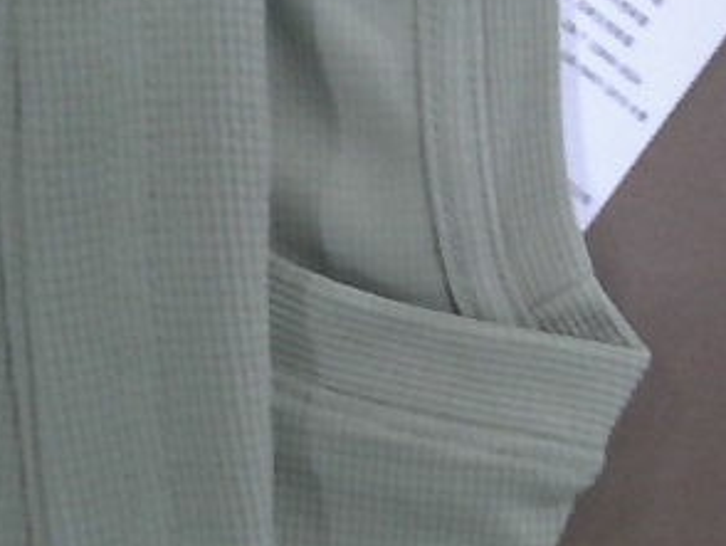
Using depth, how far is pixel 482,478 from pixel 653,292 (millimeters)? roughly 48 mm
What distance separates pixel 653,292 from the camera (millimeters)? roughly 208 mm
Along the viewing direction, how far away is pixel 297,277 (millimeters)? roughly 198 mm
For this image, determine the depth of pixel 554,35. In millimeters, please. roughly 206 mm
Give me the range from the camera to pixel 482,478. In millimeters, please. roughly 192 mm
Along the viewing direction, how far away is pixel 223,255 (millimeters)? roughly 194 mm
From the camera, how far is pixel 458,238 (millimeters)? roughly 200 mm
